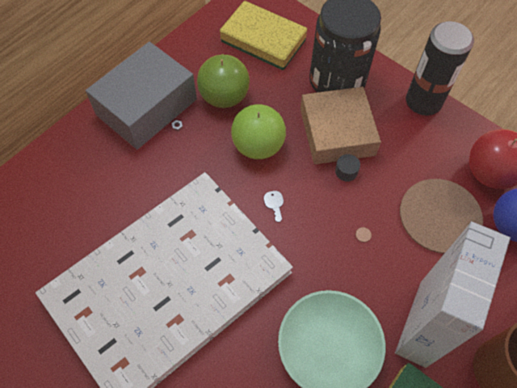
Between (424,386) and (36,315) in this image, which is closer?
(424,386)

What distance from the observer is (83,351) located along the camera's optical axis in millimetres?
607

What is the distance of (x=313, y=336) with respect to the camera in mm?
633

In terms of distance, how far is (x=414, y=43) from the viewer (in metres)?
1.84

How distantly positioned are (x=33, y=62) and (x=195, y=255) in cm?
42.6

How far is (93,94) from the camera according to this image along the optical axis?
2.378 ft

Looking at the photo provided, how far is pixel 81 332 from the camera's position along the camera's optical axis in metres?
0.62

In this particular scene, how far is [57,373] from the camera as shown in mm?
616

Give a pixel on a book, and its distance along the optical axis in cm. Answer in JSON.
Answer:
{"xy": [163, 287], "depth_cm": 64.1}

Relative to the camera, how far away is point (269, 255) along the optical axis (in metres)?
0.66

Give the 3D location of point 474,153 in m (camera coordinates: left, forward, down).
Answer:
(-0.274, 0.700, -0.051)

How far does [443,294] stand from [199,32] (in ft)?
1.82

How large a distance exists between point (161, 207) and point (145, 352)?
0.18m

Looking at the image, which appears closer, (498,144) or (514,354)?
(514,354)

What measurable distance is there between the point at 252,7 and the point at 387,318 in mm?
496

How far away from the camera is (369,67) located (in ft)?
2.46

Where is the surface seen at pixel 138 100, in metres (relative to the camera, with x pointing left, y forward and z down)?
(0.156, 0.721, -0.122)

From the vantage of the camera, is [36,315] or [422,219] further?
[422,219]

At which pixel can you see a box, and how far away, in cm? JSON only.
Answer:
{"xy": [454, 296], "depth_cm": 47.8}
